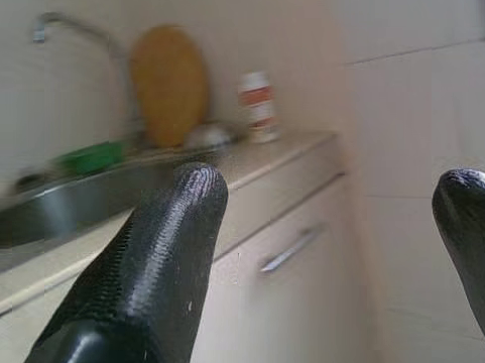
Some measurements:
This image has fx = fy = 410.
The real width of the white bottle at column 256, row 92 is roughly 5.3 cm.
At its longest, the white bottle at column 256, row 92 measures roughly 13.0 cm.
Of the white bottle at column 256, row 92 and the round wooden board at column 168, row 72, the more distant from the viewpoint is the round wooden board.
The distance separating the round wooden board at column 168, row 72 and the white bottle at column 256, row 92 is roughly 25.9 cm.
